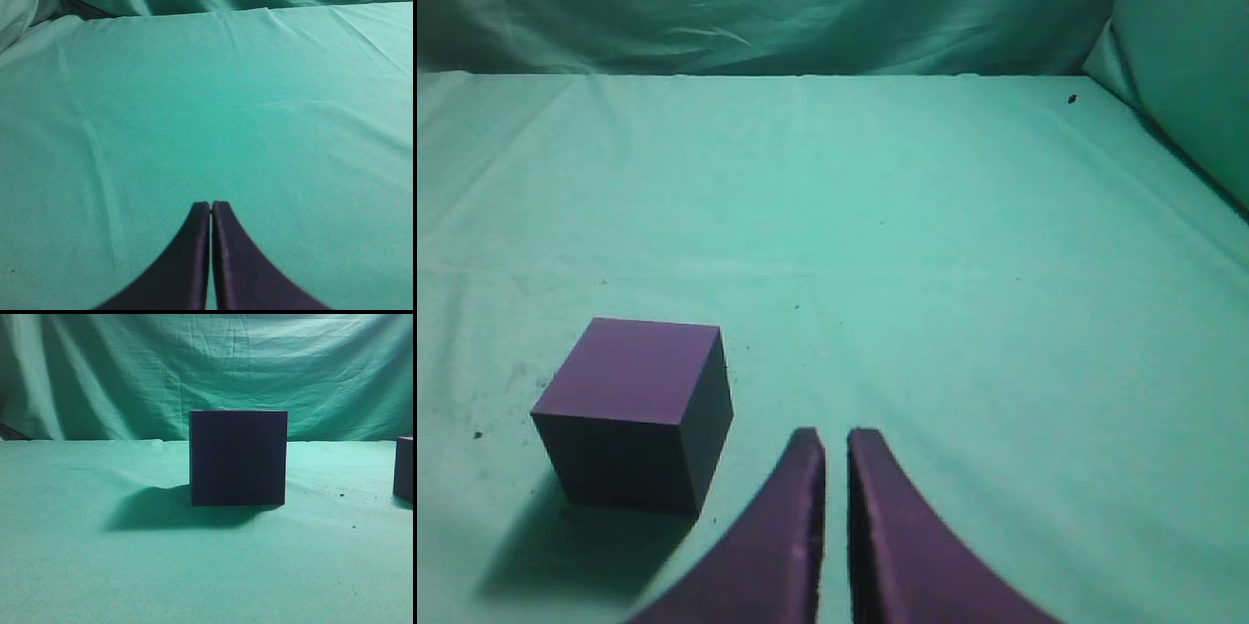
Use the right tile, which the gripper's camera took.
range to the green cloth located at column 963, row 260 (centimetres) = 38.8
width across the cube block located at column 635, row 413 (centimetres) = 7.9
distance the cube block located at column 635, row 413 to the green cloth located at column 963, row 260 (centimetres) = 22.9
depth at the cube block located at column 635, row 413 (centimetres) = 22.3
